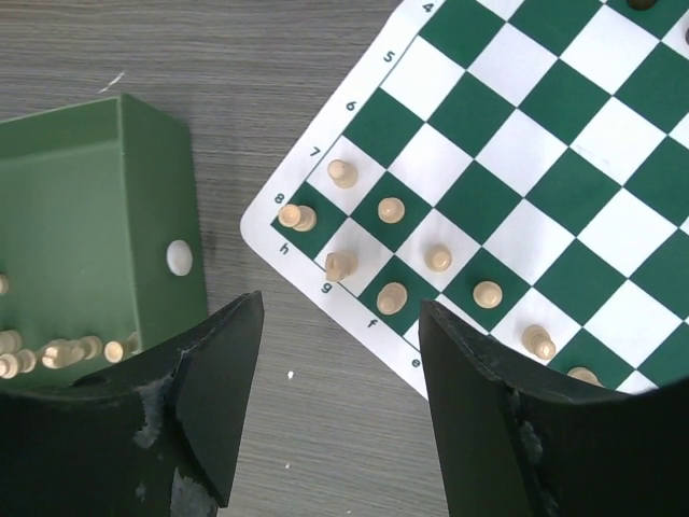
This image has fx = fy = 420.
The gripper needs to line up with the board located at (522, 124); what side-to-side move does that take? In cm, please. Digits only. Count left as positive. -10.5
Euclidean distance, fingertips → the green square tray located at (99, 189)? In cm, please. Digits only. 23.7
Left or right: which way must the jaws travel to line up with the small cream wooden pawn located at (297, 218)? left
Going 4 cm along the direction the fingers point: short of the small cream wooden pawn located at (297, 218) still? Reply YES or NO. YES
Approach-axis distance from fingertips to the board located at (522, 124), please. In cm, please. Digits only. 13.4
